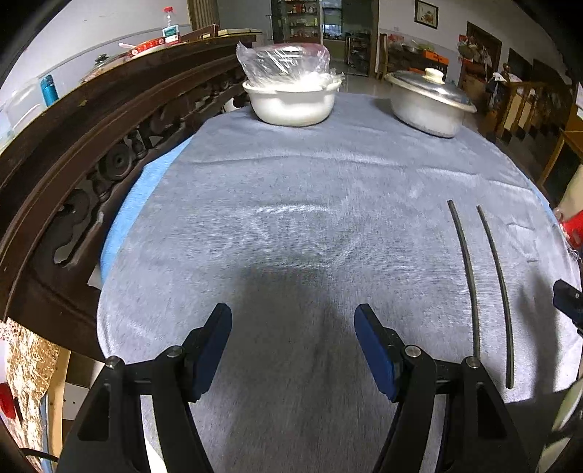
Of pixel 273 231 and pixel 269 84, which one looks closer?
pixel 273 231

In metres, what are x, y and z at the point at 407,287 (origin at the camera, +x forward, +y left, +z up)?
(0.179, -0.104, -0.034)

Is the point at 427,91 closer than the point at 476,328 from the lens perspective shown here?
No

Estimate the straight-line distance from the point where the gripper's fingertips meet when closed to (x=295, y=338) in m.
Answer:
0.045

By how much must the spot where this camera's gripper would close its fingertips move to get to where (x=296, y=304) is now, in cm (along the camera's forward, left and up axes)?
(4.6, -0.5, -1.0)

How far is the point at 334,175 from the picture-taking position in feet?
0.885

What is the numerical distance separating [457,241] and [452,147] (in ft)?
0.917

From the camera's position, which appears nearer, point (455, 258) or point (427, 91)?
point (455, 258)

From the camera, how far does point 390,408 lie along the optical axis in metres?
0.123

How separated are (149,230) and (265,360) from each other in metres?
0.196

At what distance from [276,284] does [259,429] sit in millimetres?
120

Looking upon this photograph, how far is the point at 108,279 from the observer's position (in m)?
0.188

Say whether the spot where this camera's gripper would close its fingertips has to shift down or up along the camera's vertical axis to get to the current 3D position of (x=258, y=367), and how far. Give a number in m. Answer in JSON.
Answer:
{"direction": "down", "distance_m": 0.052}

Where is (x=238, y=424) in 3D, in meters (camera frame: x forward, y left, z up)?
(0.122, 0.038, -0.126)

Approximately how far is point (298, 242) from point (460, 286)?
17.1cm

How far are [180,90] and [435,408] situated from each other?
0.594 m

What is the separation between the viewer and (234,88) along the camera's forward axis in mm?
545

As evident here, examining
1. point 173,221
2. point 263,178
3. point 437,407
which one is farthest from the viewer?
point 263,178

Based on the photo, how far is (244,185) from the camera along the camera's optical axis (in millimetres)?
264

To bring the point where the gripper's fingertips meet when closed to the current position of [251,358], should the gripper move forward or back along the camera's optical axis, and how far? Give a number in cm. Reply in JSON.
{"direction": "forward", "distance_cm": 2.2}

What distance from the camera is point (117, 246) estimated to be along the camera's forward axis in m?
0.216

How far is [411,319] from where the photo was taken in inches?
6.38

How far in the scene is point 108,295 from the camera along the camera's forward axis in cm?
17.8

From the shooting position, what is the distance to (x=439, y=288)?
0.576 ft

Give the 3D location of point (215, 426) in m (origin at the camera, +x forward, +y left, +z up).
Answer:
(0.120, 0.056, -0.131)

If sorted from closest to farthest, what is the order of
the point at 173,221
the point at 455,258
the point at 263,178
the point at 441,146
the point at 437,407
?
the point at 437,407
the point at 455,258
the point at 173,221
the point at 263,178
the point at 441,146

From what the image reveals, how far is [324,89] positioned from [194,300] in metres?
0.349
